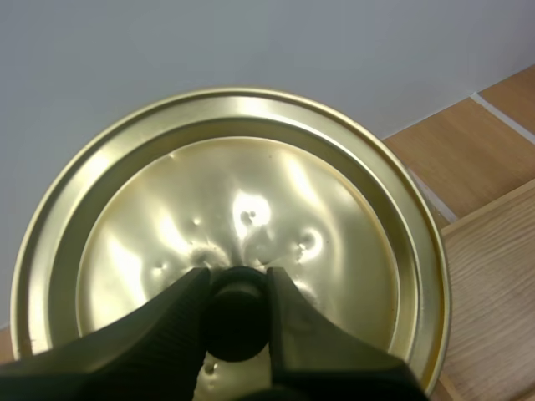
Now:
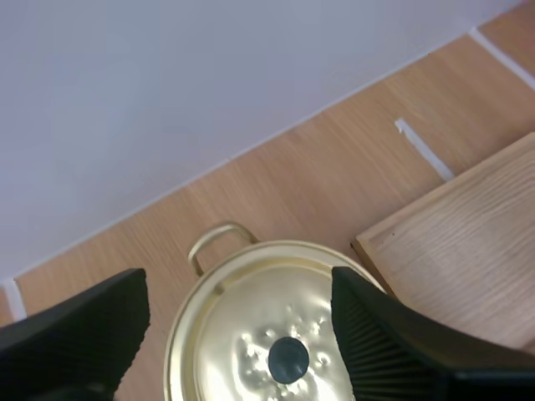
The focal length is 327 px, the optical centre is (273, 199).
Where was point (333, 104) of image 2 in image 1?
hidden
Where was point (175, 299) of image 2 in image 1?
hidden
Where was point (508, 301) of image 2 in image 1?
[514, 338]
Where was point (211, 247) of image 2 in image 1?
hidden
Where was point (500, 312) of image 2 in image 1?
[506, 348]
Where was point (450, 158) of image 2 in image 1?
[454, 204]
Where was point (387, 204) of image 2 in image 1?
hidden
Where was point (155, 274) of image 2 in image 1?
hidden
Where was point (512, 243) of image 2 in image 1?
[516, 283]
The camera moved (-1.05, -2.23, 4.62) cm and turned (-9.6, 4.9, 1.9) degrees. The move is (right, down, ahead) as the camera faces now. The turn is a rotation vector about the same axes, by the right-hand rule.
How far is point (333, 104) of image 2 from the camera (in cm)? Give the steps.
Match in image 1: hidden, so can't triangulate
Estimated depth ≈ 38.7 cm
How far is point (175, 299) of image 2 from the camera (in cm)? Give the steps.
Match in image 1: hidden, so can't triangulate
Estimated depth ≈ 31.6 cm
